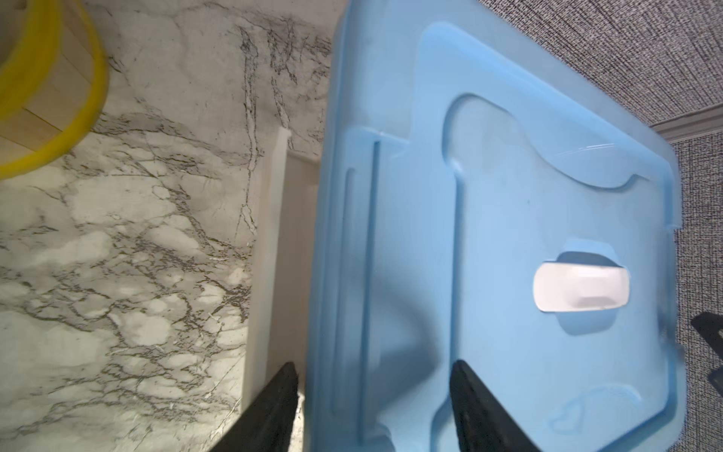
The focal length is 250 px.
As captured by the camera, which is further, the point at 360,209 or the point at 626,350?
the point at 626,350

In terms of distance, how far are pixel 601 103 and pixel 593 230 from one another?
75 millimetres

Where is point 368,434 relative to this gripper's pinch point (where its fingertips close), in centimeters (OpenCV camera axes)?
(-0.1, 1.2, -1.1)

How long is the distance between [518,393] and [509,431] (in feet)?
0.25

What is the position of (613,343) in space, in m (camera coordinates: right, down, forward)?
(0.156, 0.067, 0.163)

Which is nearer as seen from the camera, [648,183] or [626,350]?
[626,350]

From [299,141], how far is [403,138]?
181 millimetres

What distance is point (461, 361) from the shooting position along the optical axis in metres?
0.09

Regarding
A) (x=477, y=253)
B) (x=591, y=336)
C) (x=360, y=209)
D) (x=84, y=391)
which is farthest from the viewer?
(x=84, y=391)

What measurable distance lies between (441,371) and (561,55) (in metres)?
0.53

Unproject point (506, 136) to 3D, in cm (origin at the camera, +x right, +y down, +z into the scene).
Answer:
(6.5, -4.4, 12.4)

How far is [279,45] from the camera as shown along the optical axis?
0.25 m

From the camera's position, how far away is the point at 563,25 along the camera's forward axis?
35.9 cm

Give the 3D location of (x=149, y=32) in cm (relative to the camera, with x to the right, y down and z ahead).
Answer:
(-17.7, -14.8, 20.1)

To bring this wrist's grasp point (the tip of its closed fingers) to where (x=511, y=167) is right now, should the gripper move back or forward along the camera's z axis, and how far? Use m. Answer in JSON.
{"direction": "forward", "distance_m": 0.031}

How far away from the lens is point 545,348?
13.2 cm

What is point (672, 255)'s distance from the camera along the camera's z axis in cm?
21.5

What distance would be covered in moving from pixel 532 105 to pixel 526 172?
0.03m

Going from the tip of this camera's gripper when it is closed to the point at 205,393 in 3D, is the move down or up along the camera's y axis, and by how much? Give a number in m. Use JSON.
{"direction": "down", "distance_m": 0.074}

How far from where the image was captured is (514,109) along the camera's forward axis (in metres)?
0.13

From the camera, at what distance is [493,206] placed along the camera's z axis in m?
0.12

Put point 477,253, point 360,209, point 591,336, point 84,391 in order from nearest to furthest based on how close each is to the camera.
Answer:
1. point 360,209
2. point 477,253
3. point 591,336
4. point 84,391

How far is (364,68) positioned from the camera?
0.09 metres

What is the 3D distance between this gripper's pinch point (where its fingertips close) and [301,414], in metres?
0.19

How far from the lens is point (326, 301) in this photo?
0.08 m

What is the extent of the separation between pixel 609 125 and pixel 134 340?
361 millimetres

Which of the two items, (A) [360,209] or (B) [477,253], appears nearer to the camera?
(A) [360,209]
